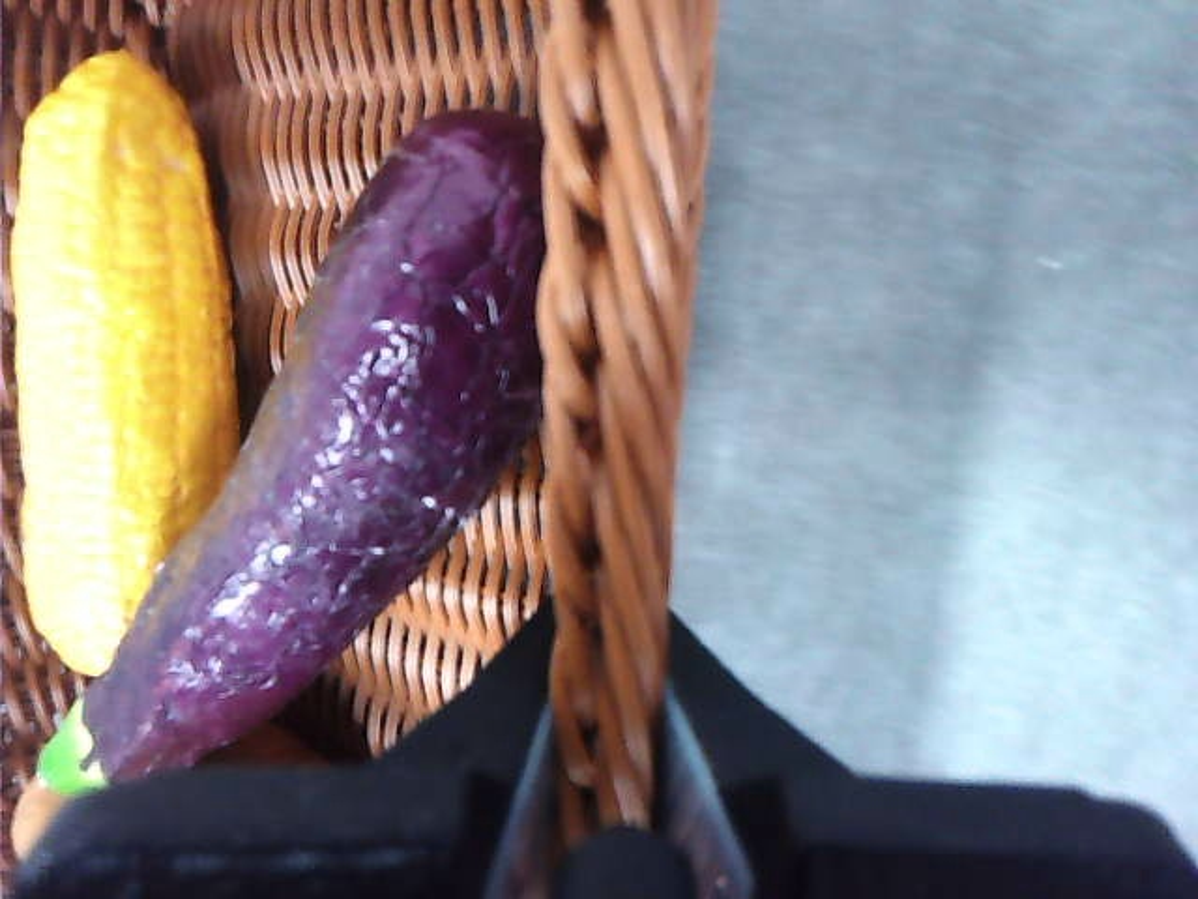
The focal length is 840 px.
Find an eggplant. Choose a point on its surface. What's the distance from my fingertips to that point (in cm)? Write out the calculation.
Where the fingertips would meet: at (613, 609), depth ≈ 13.4 cm
Eggplant: at (401, 403), depth ≈ 11.4 cm
Ahead = object depth − fingertip depth = 11.4 − 13.4 = -2.0 cm
Right of the fingertips ≈ -2.9 cm
Down from the fingertips ≈ -3.2 cm
Straight-line distance = √(ahead² + right² + down²) = √((-2.0)² + (-2.9)² + (-3.2)²) = 4.8 cm
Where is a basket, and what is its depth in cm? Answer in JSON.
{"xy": [302, 88], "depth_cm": 17.5}
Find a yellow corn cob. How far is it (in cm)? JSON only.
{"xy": [126, 420], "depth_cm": 16.8}
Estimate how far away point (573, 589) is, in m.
0.091
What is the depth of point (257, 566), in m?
0.127
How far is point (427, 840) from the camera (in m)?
0.053
